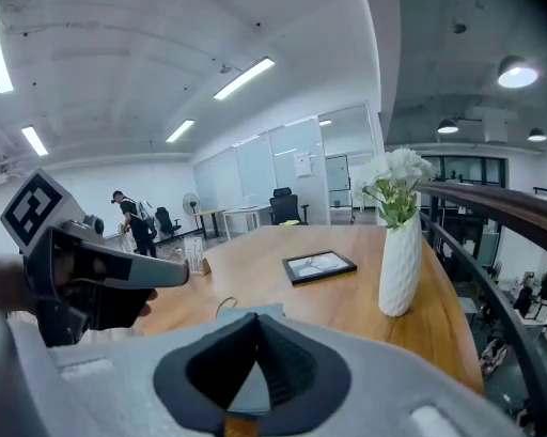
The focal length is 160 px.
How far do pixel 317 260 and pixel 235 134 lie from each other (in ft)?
14.62

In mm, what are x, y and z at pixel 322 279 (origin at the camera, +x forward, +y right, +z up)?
(443, 144, -174)

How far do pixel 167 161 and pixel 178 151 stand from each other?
545mm

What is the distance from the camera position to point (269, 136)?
11.961ft

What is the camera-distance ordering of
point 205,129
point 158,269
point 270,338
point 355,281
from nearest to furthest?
point 270,338, point 158,269, point 355,281, point 205,129

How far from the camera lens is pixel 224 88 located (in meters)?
2.32

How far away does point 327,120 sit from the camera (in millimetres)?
3360

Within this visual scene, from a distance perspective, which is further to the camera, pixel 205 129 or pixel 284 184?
pixel 205 129

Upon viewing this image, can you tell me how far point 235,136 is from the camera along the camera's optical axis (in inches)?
161.83

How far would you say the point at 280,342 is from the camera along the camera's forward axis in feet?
0.23

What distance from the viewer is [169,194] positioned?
4729 mm

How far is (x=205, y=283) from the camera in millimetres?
494

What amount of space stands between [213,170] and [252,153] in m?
1.60

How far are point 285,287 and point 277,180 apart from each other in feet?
11.48

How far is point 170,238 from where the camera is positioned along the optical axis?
14.927ft

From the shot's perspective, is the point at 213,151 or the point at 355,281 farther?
the point at 213,151

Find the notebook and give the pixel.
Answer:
(243, 312)

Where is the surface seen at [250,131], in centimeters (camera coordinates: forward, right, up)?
(385.3, -53.8, 219.7)
